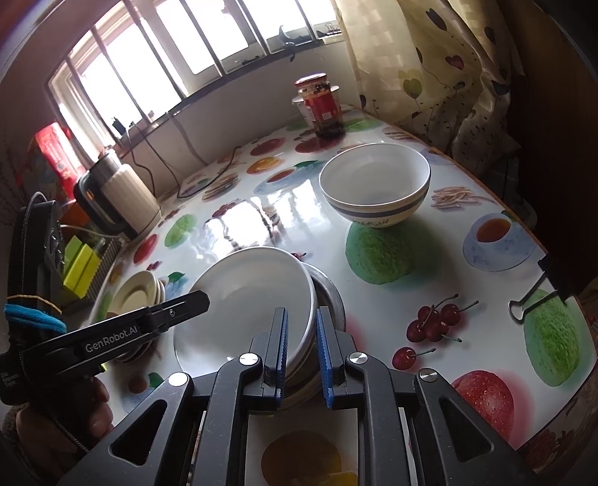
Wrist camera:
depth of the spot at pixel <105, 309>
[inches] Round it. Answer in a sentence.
Looking through the camera, the spot at pixel <105, 309> is about 14 inches away.
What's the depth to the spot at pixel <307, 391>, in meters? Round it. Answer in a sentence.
The spot at pixel <307, 391> lies at roughly 0.12 meters from the camera.
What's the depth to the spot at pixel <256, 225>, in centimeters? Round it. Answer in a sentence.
The distance from the camera to the spot at pixel <256, 225> is 32 centimeters.
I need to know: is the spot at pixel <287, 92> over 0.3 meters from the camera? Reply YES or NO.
YES
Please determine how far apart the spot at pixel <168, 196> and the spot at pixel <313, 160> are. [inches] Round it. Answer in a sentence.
The distance separating the spot at pixel <168, 196> and the spot at pixel <313, 160> is roughly 19 inches.
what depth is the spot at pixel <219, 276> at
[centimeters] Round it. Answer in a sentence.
The spot at pixel <219, 276> appears at a camera distance of 17 centimeters.
